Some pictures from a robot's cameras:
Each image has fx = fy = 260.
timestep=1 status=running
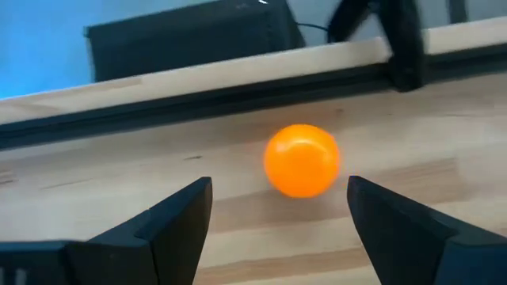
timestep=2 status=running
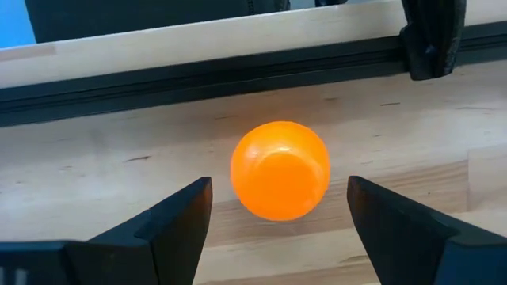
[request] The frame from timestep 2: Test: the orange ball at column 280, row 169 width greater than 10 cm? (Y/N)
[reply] N.
